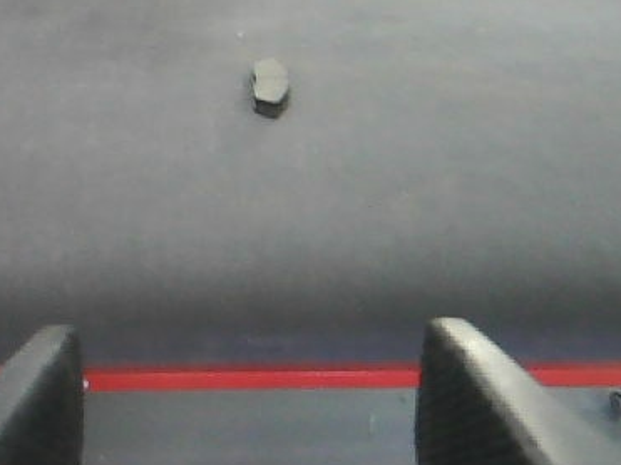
> Estimate how far from the lens the spot at column 389, row 444 is. (in inches) Digits only.
56.9
> depth of the spot at column 347, row 161
(in inches) Digits only.
26.9
> Range to the spot at column 420, row 413? (in inches) Digits only.
4.7
> Work out whether the spot at column 454, row 134 or the spot at column 441, row 266 is the more distant one.
spot at column 454, row 134
> I want to know how far the spot at column 389, row 444 is from the spot at column 420, row 413. (in inches) Digits only.
53.9
> Nearer to camera: the spot at column 106, row 19, or the spot at column 479, row 430?
spot at column 479, row 430
